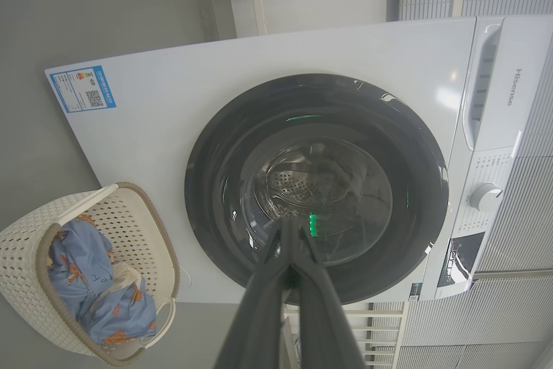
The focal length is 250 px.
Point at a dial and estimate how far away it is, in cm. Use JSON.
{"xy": [485, 197], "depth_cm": 46.8}
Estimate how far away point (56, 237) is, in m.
0.389
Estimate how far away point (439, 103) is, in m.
0.405
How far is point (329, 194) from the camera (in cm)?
53.9
